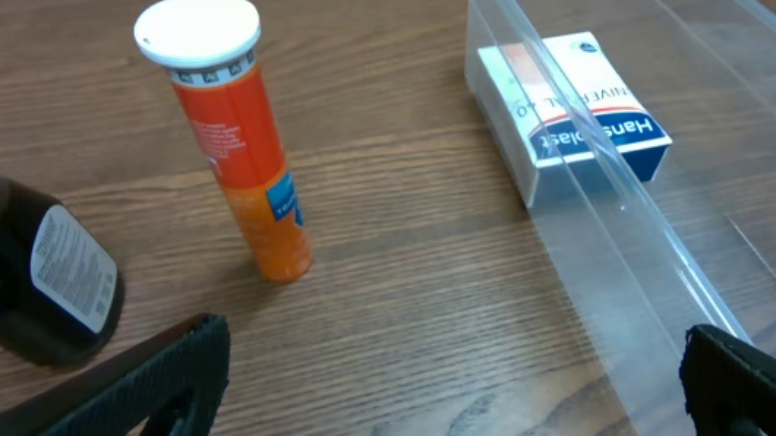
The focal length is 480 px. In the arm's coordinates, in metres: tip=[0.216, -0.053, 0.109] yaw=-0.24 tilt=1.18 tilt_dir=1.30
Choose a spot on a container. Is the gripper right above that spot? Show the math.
Container: pixel (196, 31)
Going straight down, the gripper lands: below the picture
Error right in the picture: about -0.074 m
Error up in the picture: about 0.081 m
Picture right, in the arm's axes = (cos(yaw), sin(yaw)) = (cos(-0.24), sin(-0.24)) = (0.971, -0.238)
Picture up, in the arm's axes = (-sin(yaw), cos(yaw)) = (0.238, 0.971)
Move = error right * picture right + error up * picture up = -0.074 * (0.971, -0.238) + 0.081 * (0.238, 0.971) = (-0.053, 0.096) m
New position = tip + move = (0.216, -0.053) + (-0.053, 0.096) = (0.163, 0.043) m
Distance to move = sqrt((-0.053)^2 + 0.096^2) = 0.110 m
Lined up (within 0.02 m)? 0.110 >= 0.02, so no
